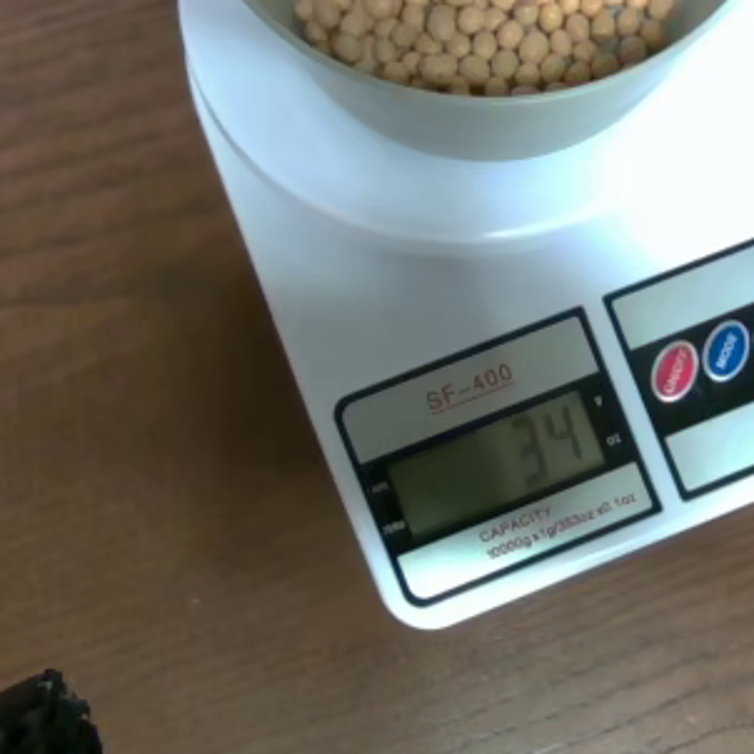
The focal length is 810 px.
In image coordinates, must the display move up or down to reach the scale at 597,335? -> Up
To place the scale at 597,335 at the bowl at 490,128, would a person move it down or up in the picture? -> Up
Is the display skinnier than 30mm? -> Yep
